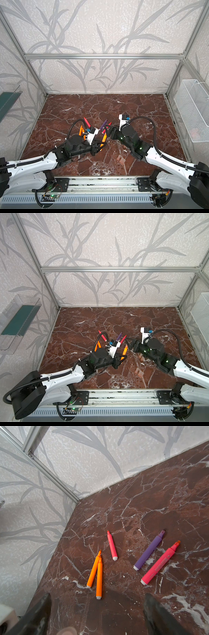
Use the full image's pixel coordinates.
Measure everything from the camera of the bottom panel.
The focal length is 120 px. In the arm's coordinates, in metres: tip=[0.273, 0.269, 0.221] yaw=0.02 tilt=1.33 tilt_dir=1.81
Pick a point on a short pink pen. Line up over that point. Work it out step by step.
Short pink pen: pixel (112, 545)
Where the gripper would land: (173, 628)
Gap right in the picture: about -0.093 m
Gap up in the picture: about 0.209 m
Picture right, in the arm's axes = (cos(yaw), sin(yaw)) = (cos(0.02), sin(0.02)) = (1.000, 0.020)
Picture up, in the arm's axes = (-sin(yaw), cos(yaw)) = (-0.020, 1.000)
Move = gap right * picture right + gap up * picture up = -0.093 * (1.000, 0.020) + 0.209 * (-0.020, 1.000) = (-0.097, 0.207) m
Target = tip + move = (0.273, 0.269) + (-0.097, 0.207) = (0.176, 0.476) m
Length of the move = sqrt((-0.097)^2 + 0.207^2) = 0.229 m
Lined up already (within 0.02 m)? 0.229 >= 0.02, so no
